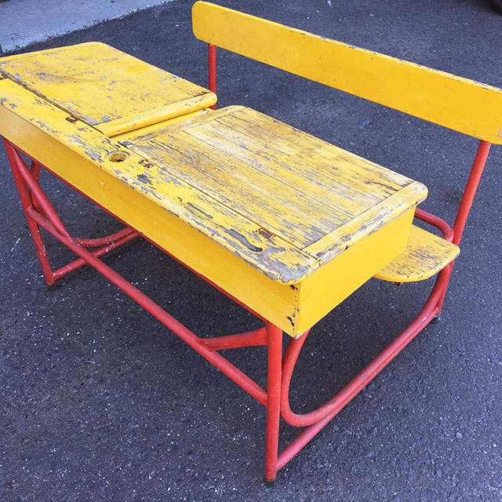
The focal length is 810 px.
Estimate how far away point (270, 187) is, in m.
1.519
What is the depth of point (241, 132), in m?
1.701
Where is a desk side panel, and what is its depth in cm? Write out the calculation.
Position in the image: (350, 271)
Edges: (293, 333), (414, 212)
Apparent span = √((414 − 293)² + (333 − 212)²) = 171 px
Real span ≈ 30.8 cm
Depth = focal length × real span ÷ apparent span = 810 × 30.8 ÷ 171 = 145.9 cm
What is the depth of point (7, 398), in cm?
198.2
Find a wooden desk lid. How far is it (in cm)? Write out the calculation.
Position in the image: (279, 177)
Edges: (119, 140), (401, 212)
Apparent span = √((401 − 119)² + (212 − 140)²) = 291 px
Real span ≈ 55.4 cm
Depth = focal length × real span ÷ apparent span = 810 × 55.4 ÷ 291 = 154.2 cm
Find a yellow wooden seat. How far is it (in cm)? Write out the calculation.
Position in the image: (420, 258)
Edges: (378, 278), (451, 242)
Apparent span = √((451 − 378)² + (278 − 242)²) = 81 px
Real span ≈ 18.0 cm
Depth = focal length × real span ÷ apparent span = 810 × 18.0 ÷ 81 = 180.0 cm
